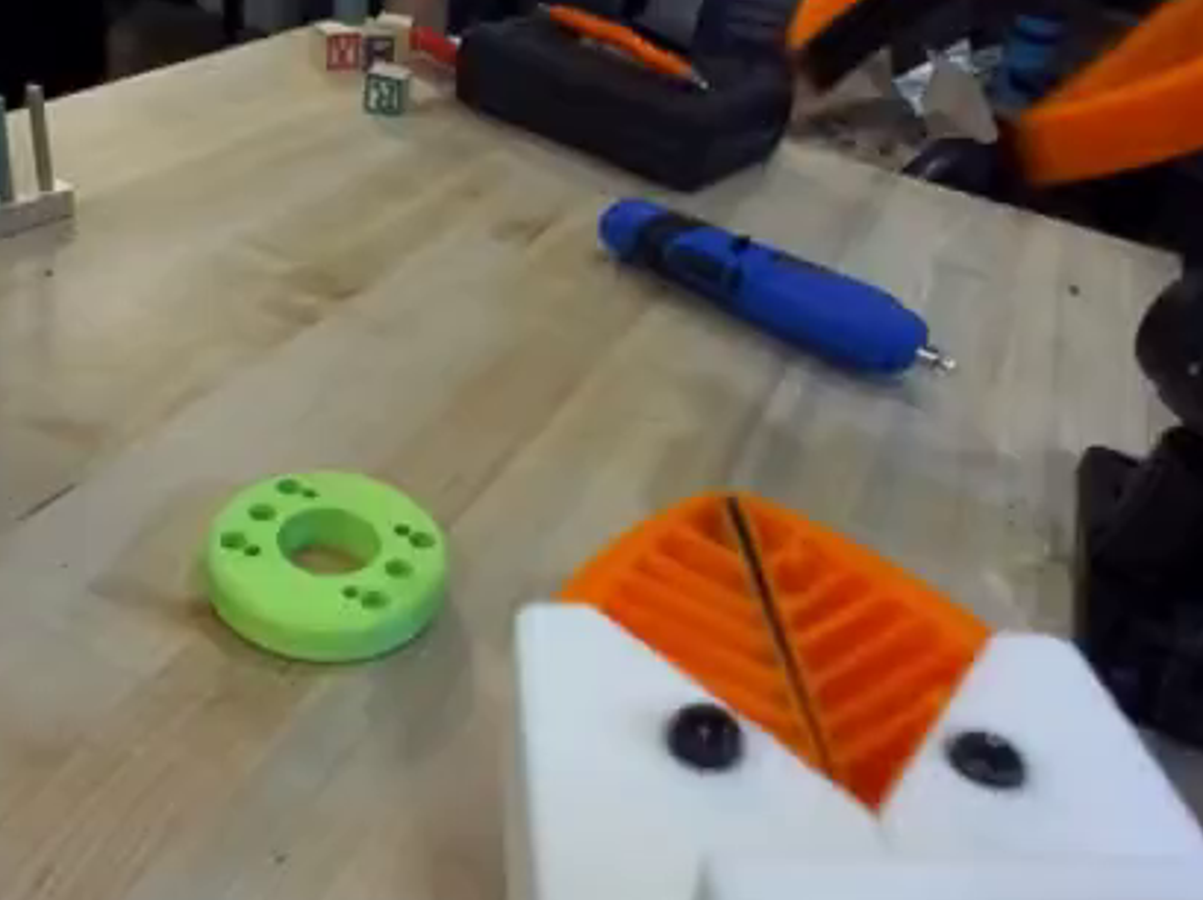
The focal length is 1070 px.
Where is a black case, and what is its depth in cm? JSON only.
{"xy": [677, 133], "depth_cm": 77.4}
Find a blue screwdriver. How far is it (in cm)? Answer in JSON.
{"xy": [842, 319], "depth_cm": 58.7}
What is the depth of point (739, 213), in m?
0.788
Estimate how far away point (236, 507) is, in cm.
40.3
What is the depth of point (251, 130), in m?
0.773
